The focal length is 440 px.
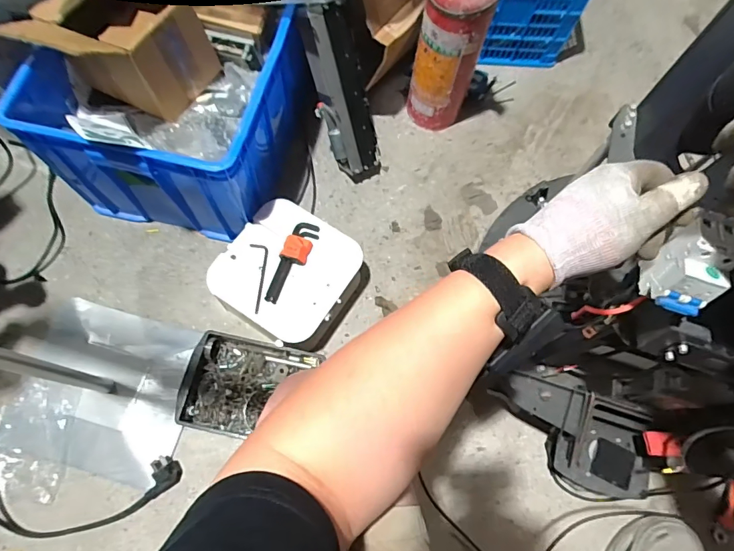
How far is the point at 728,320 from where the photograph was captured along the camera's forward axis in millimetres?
435

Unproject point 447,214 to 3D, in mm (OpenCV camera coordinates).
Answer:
(189, -143, 1029)

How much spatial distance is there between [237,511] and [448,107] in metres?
0.984

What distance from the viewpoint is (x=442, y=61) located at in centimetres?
93.1

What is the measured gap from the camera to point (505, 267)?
31.6cm

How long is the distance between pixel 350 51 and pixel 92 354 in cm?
81.4

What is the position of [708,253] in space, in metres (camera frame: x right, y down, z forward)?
(0.281, -0.018, 0.367)

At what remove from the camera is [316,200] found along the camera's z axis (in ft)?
3.357

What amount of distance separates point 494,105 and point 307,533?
3.668 ft

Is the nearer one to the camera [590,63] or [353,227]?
[353,227]

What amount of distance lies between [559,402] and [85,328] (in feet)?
3.007

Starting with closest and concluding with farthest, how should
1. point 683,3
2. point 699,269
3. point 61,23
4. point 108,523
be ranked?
point 699,269
point 61,23
point 108,523
point 683,3

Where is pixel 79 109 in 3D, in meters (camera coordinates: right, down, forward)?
(-0.577, -0.334, 0.866)

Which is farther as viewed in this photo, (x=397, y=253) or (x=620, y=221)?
(x=397, y=253)

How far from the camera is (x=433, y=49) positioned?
35.72 inches

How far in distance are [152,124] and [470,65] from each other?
0.667 m

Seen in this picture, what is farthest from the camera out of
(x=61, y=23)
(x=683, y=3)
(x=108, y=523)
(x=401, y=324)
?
(x=683, y=3)

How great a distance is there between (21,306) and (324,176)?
70.5 centimetres

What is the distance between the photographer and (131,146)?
0.695 m

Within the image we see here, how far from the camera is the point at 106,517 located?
0.774m

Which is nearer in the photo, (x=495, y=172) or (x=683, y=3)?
(x=495, y=172)

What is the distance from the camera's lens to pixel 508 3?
103.1cm

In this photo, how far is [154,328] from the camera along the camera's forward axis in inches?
36.11
